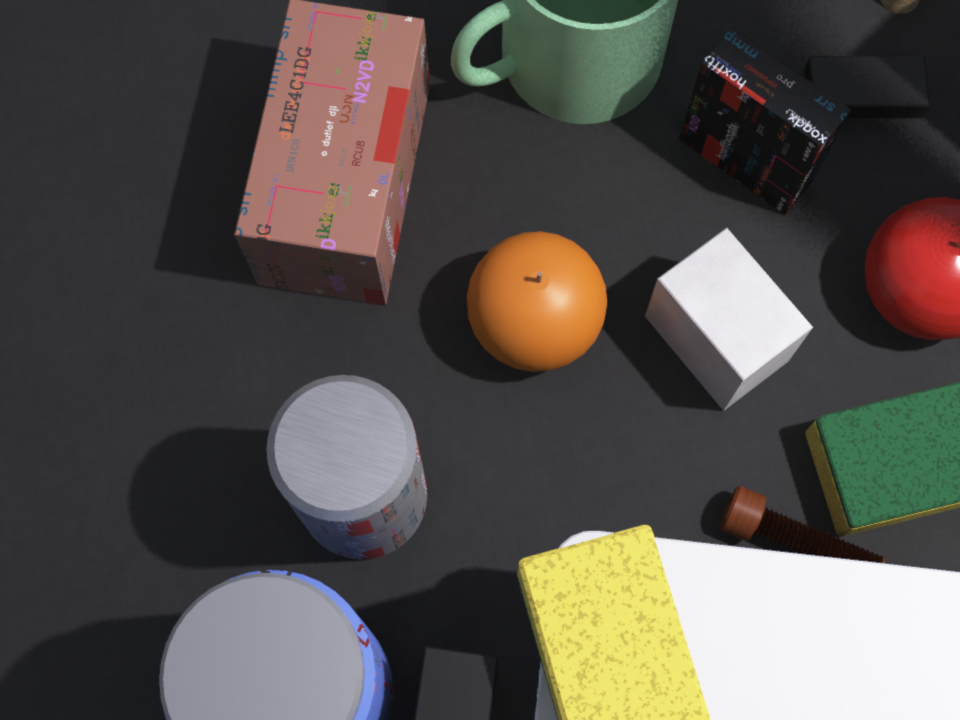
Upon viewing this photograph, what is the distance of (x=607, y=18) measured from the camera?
0.821 meters

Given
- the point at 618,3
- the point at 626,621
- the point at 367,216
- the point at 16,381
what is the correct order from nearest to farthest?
1. the point at 626,621
2. the point at 367,216
3. the point at 16,381
4. the point at 618,3

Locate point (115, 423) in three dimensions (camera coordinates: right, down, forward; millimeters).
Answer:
(-192, 33, 762)

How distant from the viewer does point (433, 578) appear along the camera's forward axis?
29.05 inches

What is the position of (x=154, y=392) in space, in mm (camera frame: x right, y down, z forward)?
(-173, 17, 766)

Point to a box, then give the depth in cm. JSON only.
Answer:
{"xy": [335, 152], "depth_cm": 72.0}

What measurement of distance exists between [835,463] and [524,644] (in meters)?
0.180

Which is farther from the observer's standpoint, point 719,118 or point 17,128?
point 17,128

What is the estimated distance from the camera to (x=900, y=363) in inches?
30.23

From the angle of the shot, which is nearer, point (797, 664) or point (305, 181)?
point (797, 664)

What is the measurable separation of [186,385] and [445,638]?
0.628ft

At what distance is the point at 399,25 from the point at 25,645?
14.46 inches

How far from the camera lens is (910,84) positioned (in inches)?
31.31

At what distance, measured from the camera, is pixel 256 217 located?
71.1 cm

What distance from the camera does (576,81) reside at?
0.760 m

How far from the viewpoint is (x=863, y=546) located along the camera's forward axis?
2.431 feet

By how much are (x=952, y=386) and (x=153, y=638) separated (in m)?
0.424

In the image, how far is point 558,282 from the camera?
2.338ft
